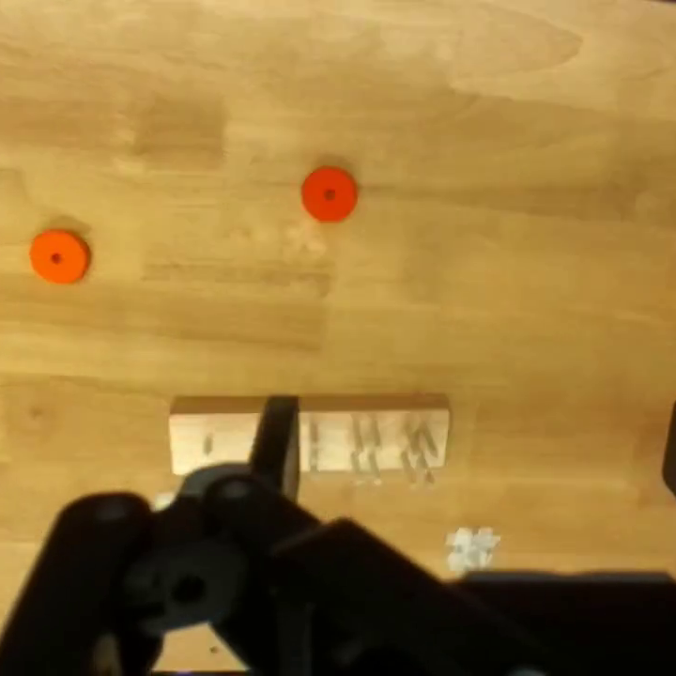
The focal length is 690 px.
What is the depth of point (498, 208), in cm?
49.1
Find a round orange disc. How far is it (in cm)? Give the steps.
Pixel: (60, 254)
Edge pixels: (30, 257), (89, 257)
Apparent size = 89 − 30 = 59 px
Real size ≈ 3.8 cm
Depth = focal length × real size ÷ apparent size = 690 × 3.8 ÷ 59 = 44.4 cm
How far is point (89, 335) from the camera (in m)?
0.49
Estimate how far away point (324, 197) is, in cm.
46.4
